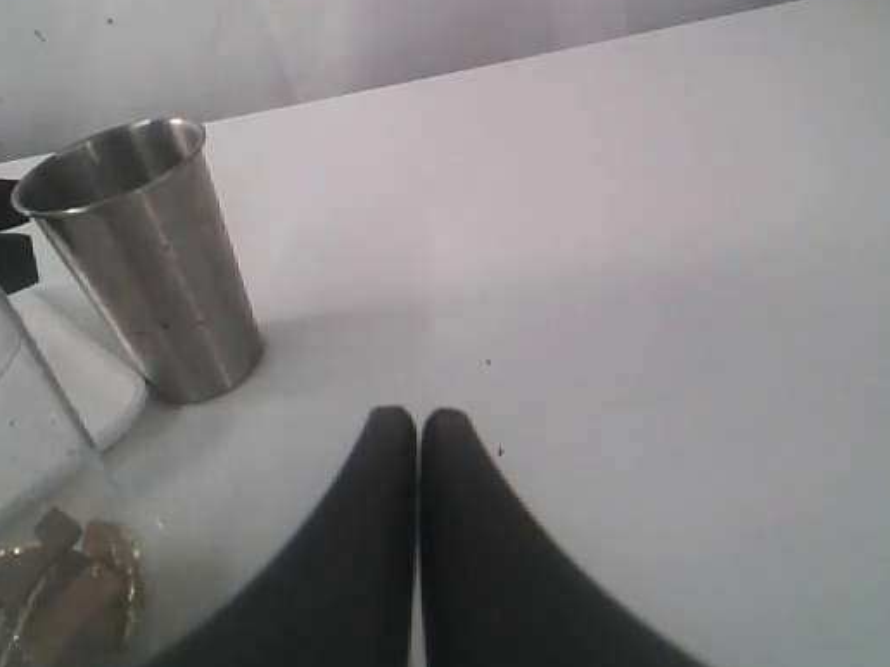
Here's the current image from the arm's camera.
gripper tip distance to the tumbler at (151,260) (inches): 12.2
